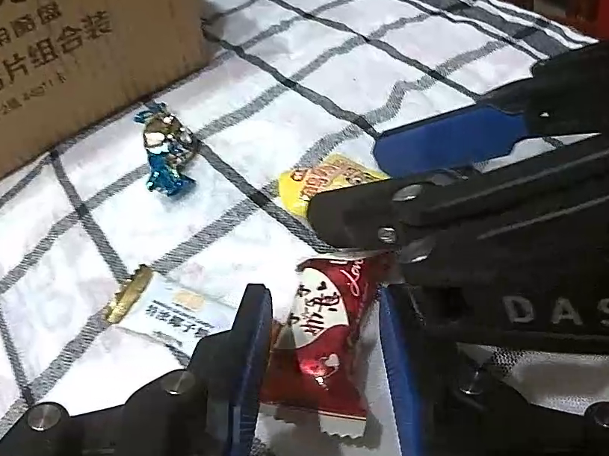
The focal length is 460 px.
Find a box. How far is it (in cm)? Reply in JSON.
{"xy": [21, 4], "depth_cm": 16.0}
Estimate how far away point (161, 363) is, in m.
0.133
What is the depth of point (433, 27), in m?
0.261
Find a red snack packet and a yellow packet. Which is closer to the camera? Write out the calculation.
Red snack packet: at (311, 362), depth ≈ 11.3 cm
Yellow packet: at (291, 186), depth ≈ 16.1 cm
Comparison: 11.3 < 16.1
Closer: red snack packet
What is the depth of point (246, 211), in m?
0.175
